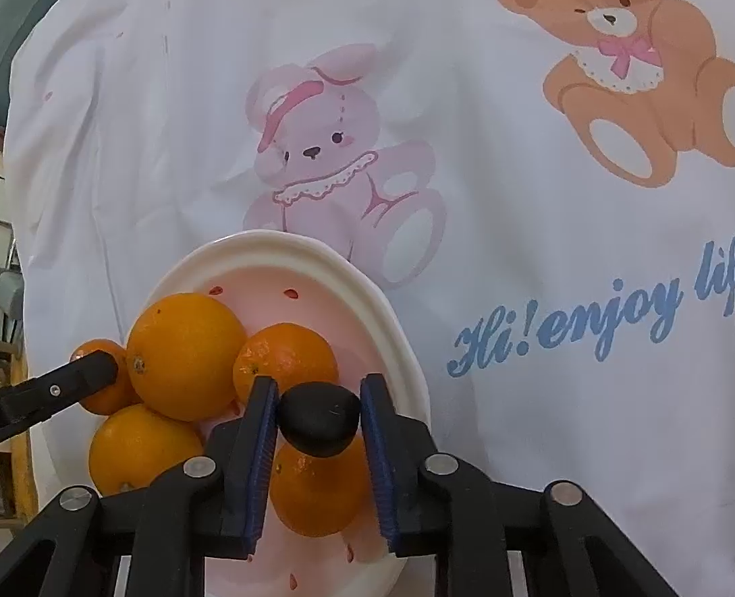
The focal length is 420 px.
What's the range from the camera to pixel (484, 396)? Measure in centimetres. Answer: around 13.5 centimetres
is pixel (239, 191) behind pixel (630, 237) depth-wise Answer: yes
Kindly provide the distance between pixel (630, 237) and pixel (484, 396). Measure in centimetres. Answer: around 7.5 centimetres
